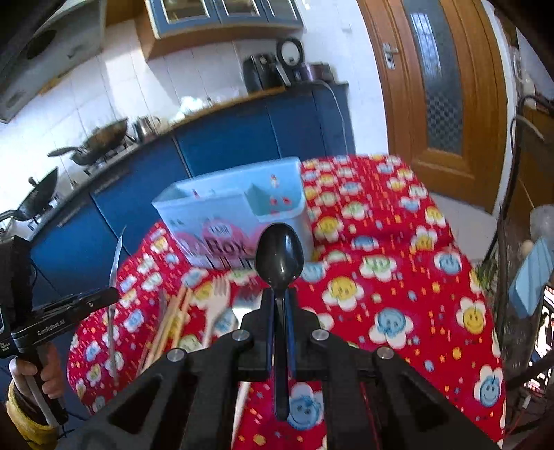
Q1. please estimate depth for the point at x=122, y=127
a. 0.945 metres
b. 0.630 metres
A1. b. 0.630 metres

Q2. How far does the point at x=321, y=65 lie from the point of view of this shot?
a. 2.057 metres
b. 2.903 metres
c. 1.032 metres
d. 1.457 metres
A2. c. 1.032 metres

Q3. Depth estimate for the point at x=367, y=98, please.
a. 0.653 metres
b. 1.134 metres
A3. b. 1.134 metres

